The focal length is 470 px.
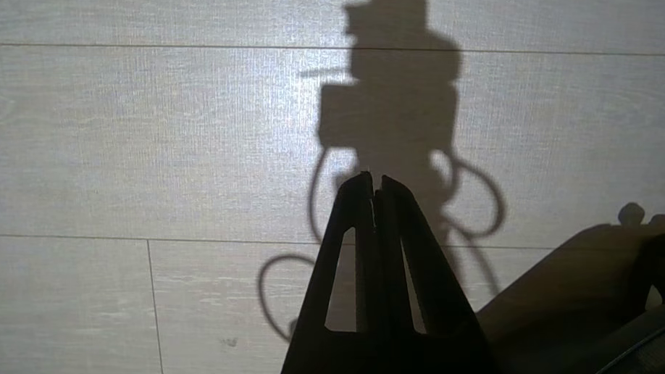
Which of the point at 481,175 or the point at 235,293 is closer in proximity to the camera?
the point at 481,175

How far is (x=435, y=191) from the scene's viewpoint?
0.482 m

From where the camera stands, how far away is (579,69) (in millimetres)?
450

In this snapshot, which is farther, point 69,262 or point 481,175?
point 69,262

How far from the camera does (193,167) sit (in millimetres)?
481

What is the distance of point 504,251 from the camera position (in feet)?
1.628

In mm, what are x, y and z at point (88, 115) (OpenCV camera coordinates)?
(-242, -70, 471)

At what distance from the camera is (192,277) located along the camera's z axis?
51.1 centimetres

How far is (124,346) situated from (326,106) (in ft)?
1.178

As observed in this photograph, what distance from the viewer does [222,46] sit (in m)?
0.452

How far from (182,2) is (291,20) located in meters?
0.101

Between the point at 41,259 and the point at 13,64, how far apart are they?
20.4 centimetres

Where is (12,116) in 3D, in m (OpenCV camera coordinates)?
(-0.320, -0.070, 0.473)

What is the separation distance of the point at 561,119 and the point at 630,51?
0.084 meters

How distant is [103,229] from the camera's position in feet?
1.641

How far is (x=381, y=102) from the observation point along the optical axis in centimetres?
46.2

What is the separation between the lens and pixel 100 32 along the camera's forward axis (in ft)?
1.481

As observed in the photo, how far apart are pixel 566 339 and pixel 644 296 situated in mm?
99

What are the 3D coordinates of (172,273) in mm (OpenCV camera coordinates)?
(-174, 95, 510)

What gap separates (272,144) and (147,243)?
0.571ft

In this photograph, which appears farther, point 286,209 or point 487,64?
point 286,209
